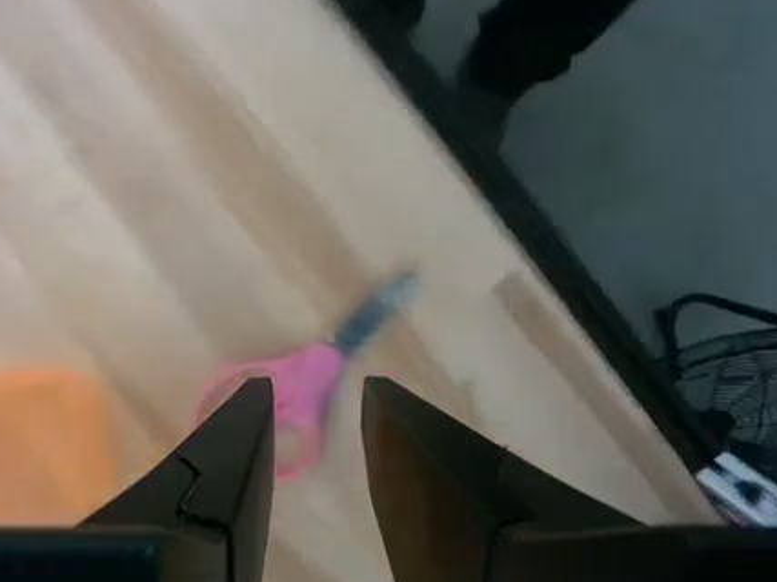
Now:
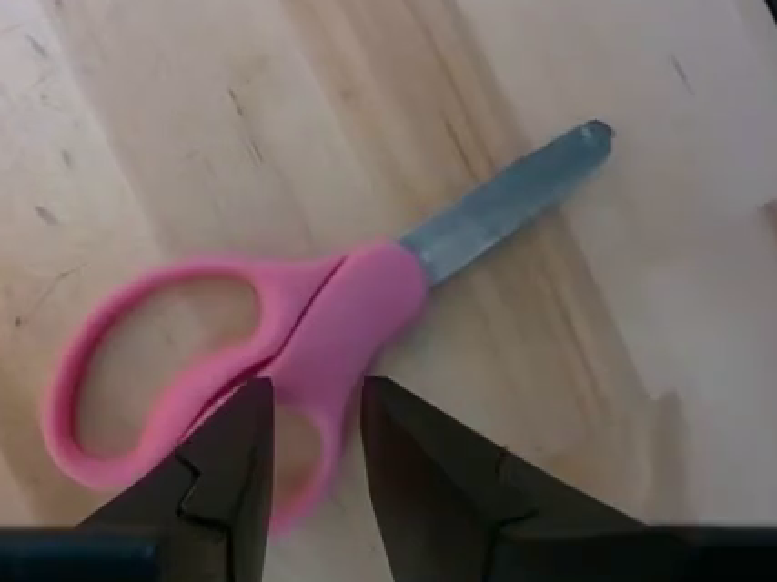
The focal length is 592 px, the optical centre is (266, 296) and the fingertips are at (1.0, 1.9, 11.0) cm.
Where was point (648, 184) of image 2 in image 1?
[440, 289]
